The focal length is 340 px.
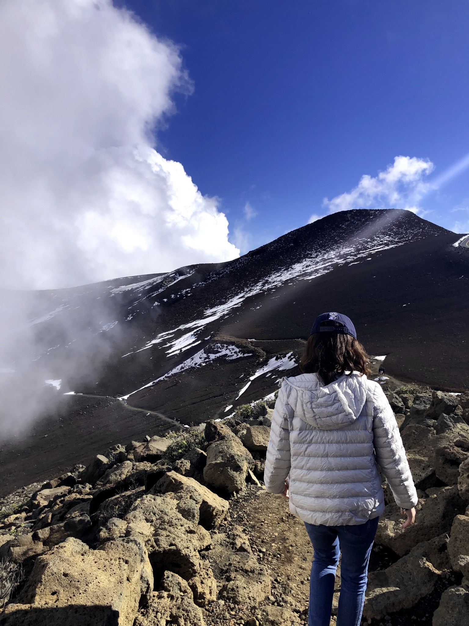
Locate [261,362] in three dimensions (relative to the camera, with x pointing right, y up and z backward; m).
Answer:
(1.95, -3.61, -24.22)

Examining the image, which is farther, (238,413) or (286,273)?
(286,273)

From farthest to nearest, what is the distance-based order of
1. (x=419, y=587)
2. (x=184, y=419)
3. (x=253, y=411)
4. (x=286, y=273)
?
(x=286, y=273), (x=184, y=419), (x=253, y=411), (x=419, y=587)

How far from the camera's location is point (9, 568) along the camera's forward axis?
93.4 inches

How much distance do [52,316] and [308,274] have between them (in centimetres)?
5426

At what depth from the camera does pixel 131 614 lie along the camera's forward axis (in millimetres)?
1902

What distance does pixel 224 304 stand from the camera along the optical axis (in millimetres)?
49000

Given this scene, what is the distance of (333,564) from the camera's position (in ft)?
6.01

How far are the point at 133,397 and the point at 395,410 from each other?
24672 millimetres

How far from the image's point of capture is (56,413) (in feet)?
96.2

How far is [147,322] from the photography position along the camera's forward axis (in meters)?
52.2

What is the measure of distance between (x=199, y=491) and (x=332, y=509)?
7.47ft

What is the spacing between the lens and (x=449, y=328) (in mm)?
21625

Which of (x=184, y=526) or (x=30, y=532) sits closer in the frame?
(x=184, y=526)

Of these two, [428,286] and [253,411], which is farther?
[428,286]

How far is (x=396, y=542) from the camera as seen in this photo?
2.90 meters

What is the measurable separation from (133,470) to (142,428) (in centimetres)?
1572

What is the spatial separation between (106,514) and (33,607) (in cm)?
187

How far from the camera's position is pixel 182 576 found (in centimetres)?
251

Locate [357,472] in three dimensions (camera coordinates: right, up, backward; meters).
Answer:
(0.61, -0.79, -1.67)

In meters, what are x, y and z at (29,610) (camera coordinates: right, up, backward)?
(-1.05, -1.52, -1.71)

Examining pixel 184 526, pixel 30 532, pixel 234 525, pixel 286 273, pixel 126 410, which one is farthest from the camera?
pixel 286 273

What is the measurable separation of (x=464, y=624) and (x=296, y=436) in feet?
5.02
